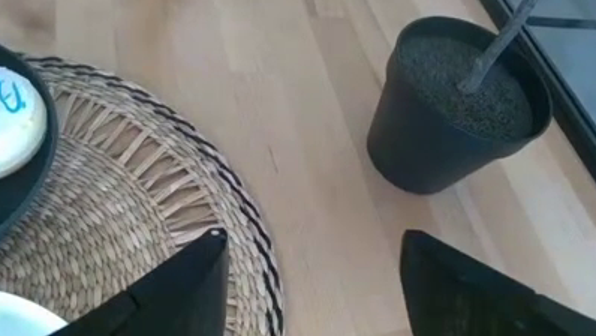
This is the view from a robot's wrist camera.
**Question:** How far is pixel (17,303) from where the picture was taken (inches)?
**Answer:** Maybe 9.6 in.

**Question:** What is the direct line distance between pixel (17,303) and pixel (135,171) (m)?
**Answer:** 0.121 m

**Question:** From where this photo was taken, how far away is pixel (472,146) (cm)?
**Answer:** The camera is 33.7 cm from pixel (472,146).

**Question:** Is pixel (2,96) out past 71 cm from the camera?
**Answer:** no

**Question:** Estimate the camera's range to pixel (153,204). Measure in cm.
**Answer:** It's 32.8 cm away.

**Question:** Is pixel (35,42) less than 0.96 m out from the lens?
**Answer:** yes

